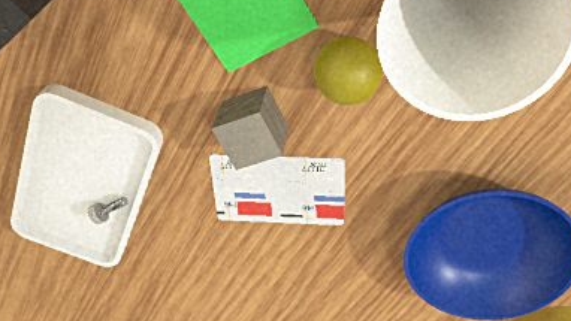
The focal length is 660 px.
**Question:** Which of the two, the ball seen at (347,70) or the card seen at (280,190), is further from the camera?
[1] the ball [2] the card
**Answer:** 2

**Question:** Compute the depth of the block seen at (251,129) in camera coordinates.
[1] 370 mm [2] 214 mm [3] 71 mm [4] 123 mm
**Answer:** 1

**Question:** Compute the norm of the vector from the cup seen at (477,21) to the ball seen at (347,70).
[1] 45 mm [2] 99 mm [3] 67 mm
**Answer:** 3

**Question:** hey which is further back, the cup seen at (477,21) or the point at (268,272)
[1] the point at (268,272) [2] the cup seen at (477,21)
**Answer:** 1

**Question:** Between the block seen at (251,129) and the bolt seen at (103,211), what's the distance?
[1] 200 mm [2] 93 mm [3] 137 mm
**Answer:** 3

